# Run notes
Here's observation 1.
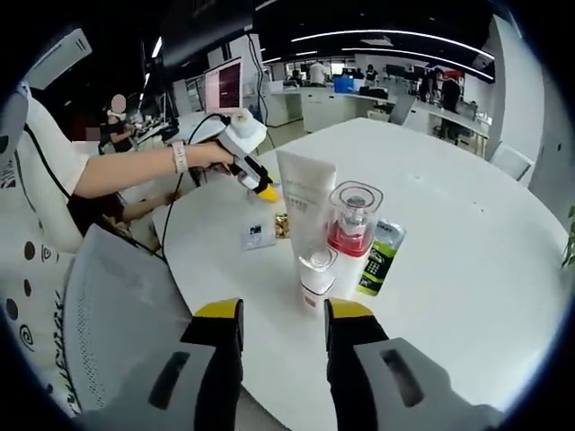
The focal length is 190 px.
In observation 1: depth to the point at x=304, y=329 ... 21.1 cm
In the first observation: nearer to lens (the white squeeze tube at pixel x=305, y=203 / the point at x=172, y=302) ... the white squeeze tube at pixel x=305, y=203
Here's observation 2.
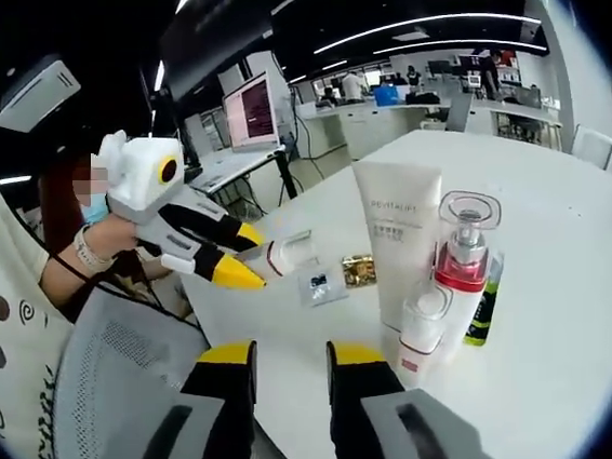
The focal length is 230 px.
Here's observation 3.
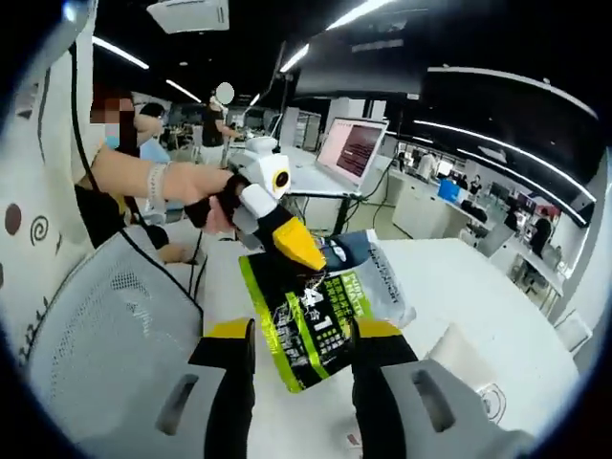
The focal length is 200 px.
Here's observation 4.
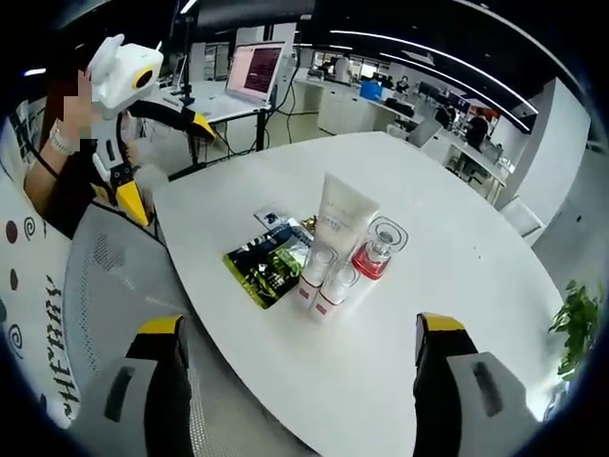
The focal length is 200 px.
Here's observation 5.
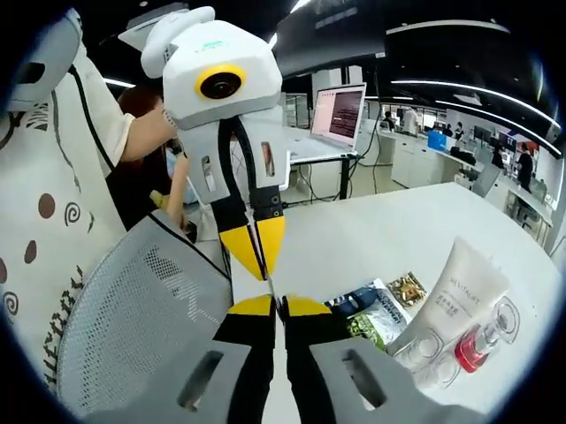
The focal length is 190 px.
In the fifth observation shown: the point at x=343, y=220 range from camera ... 45.2 cm
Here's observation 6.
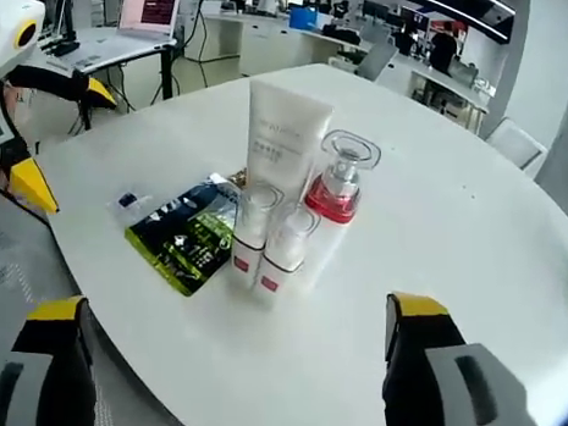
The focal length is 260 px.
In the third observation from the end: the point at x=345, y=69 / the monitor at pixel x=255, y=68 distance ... 394.3 cm
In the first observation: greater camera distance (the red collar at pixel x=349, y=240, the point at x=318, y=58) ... the point at x=318, y=58
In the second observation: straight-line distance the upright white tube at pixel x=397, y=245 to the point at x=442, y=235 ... 3.3 cm
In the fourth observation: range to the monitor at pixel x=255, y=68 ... 52.7 cm
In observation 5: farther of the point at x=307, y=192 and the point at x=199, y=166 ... the point at x=307, y=192
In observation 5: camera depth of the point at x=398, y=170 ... 243.3 cm
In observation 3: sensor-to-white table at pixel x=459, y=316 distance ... 34.8 cm
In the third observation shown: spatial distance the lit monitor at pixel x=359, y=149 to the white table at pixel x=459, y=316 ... 56.3 cm
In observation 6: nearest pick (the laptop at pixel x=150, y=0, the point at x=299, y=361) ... the point at x=299, y=361
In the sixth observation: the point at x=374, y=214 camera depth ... 36.8 cm
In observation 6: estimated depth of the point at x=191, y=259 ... 26.0 cm
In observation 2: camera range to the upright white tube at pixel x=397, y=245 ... 14.5 cm
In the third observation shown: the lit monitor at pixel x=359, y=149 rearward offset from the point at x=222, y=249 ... 16.0 cm
